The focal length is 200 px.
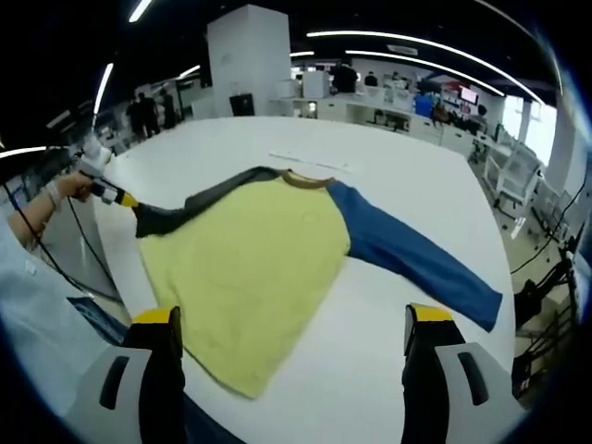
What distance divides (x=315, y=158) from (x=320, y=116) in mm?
2021

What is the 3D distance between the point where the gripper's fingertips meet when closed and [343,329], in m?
0.115

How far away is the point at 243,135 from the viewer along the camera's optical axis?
0.859 meters

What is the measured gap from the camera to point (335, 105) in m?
2.041

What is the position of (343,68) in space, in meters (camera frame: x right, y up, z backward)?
(1.094, 3.276, -3.127)

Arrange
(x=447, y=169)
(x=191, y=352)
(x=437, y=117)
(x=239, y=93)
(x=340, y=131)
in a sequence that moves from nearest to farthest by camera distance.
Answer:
1. (x=191, y=352)
2. (x=447, y=169)
3. (x=340, y=131)
4. (x=437, y=117)
5. (x=239, y=93)

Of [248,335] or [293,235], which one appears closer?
[248,335]

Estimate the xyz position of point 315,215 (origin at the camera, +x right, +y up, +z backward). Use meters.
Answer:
(0.043, 0.013, -0.361)

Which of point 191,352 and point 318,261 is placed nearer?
point 191,352

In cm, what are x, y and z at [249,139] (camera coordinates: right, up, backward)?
(-19.1, 36.8, -79.8)

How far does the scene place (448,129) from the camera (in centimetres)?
142.0

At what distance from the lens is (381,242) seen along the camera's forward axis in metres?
0.294

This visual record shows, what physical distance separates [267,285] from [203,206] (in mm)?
245

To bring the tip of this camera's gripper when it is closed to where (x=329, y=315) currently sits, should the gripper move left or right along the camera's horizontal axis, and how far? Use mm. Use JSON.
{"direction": "right", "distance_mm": 35}

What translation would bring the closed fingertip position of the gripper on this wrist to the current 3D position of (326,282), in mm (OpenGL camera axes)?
(33, -25, -122)

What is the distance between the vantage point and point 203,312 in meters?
0.221

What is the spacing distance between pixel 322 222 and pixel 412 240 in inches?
6.55

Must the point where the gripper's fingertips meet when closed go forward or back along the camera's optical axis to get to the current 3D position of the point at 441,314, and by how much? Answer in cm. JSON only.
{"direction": "back", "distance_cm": 5.2}

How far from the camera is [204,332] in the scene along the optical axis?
0.198 meters

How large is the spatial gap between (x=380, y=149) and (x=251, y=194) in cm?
51.5

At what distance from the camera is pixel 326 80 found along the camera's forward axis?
2.068m

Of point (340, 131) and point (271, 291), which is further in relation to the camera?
point (340, 131)

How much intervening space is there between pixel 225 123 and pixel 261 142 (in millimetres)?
690

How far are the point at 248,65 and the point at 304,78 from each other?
3.280ft

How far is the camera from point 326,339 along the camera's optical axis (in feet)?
0.636

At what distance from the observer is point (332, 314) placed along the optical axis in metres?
0.219

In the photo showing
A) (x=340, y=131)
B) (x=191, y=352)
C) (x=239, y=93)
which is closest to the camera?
(x=191, y=352)
